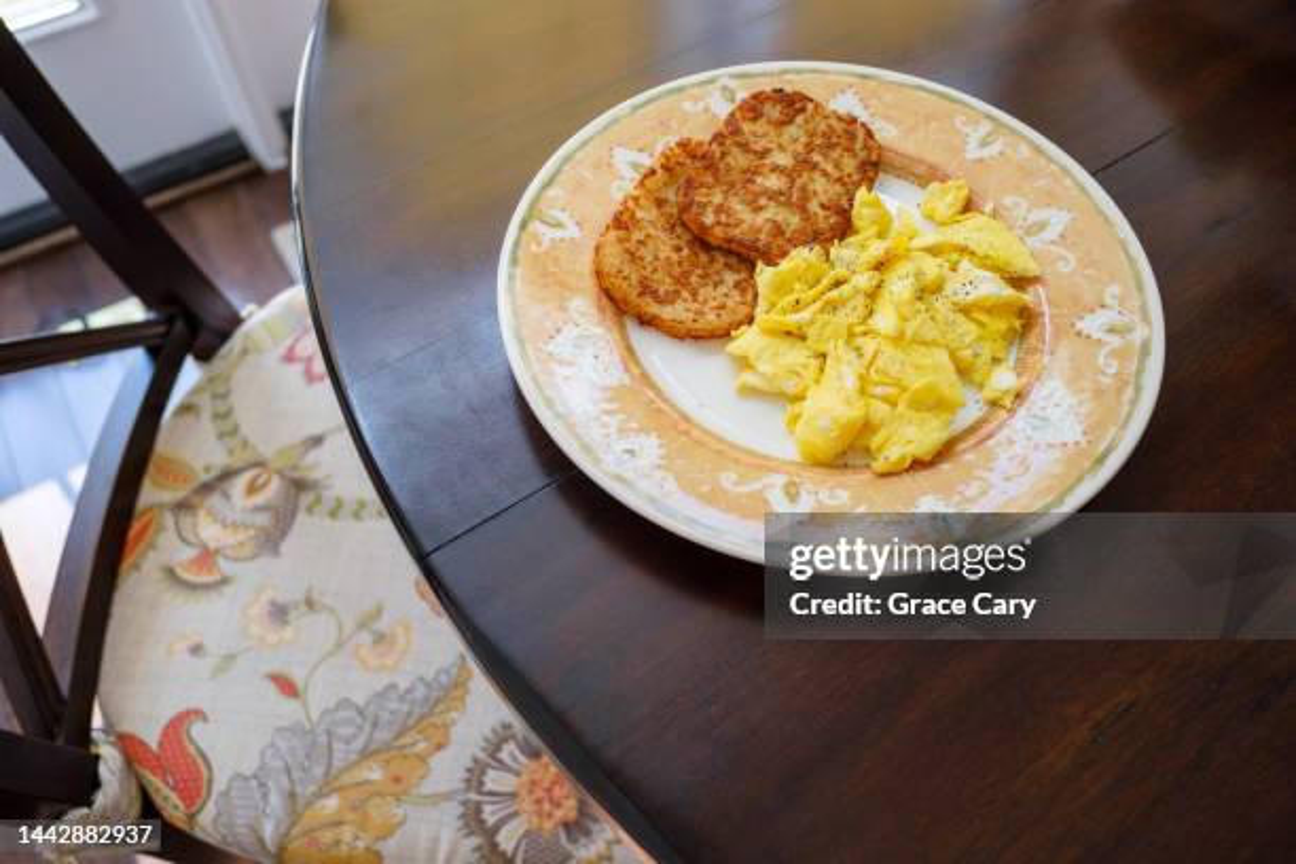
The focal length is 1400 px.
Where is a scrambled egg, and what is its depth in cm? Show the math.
Position in the image: (888, 329)
Opposite edges: (788, 403), (1017, 238)
Span in pixels = sqrt((1017 - 788)**2 + (403 - 238)**2) = 282 px
True span ~ 11.7 cm
Distance = focal length * true span / span in pixels = 1400 * 11.7 / 282 = 58.1 cm
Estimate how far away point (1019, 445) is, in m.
0.556
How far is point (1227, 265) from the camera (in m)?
0.629
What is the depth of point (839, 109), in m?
0.657
